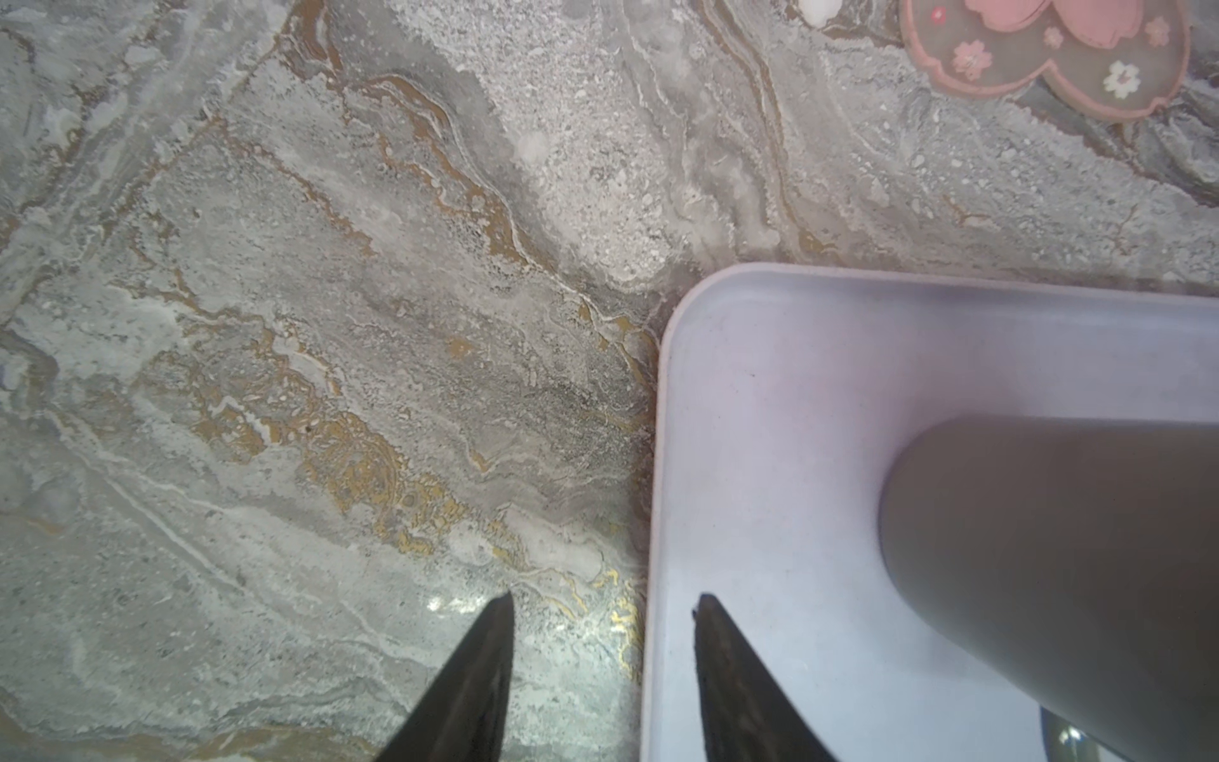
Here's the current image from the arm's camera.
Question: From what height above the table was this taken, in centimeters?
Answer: The camera is at 15.8 centimeters.

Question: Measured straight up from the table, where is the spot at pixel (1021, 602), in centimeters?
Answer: It's 5.5 centimeters up.

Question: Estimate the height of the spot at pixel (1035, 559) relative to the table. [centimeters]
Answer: Its height is 5.8 centimeters.

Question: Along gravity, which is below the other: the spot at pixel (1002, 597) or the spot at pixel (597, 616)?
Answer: It's the spot at pixel (597, 616).

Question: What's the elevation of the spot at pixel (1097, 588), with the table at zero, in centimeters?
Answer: Its height is 7.1 centimeters.

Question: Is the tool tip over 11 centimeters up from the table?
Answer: No.

